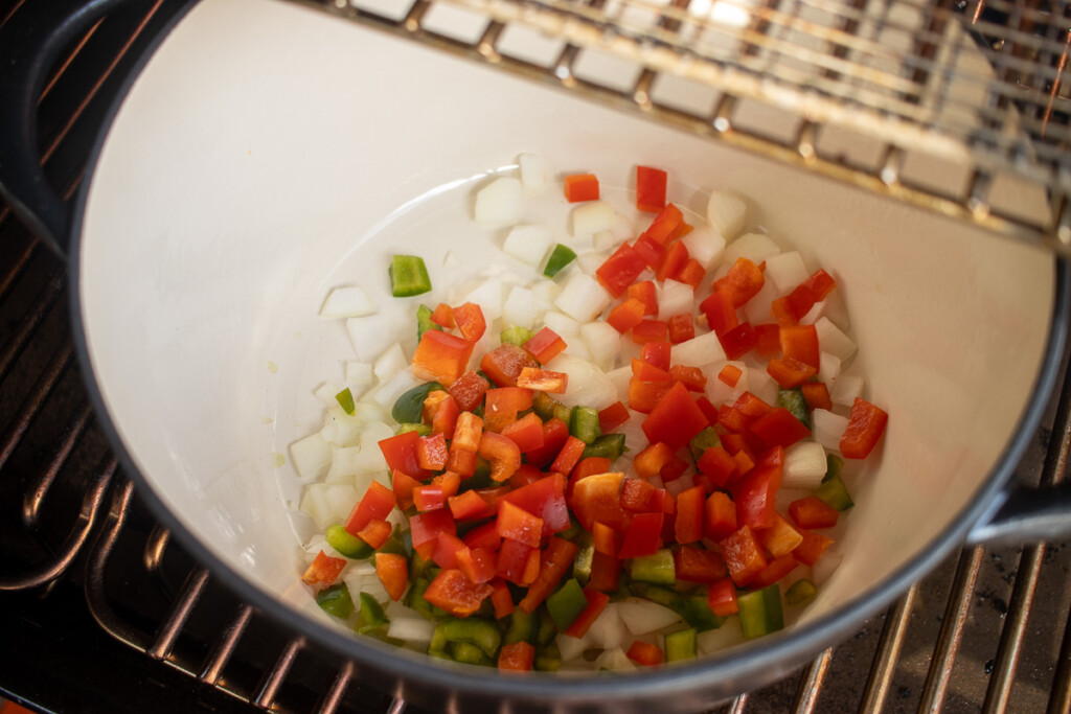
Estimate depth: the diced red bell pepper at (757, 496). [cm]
31.2 cm

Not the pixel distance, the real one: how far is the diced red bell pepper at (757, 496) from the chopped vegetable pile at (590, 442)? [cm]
5.1 cm

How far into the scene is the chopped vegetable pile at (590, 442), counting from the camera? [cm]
33.4 cm

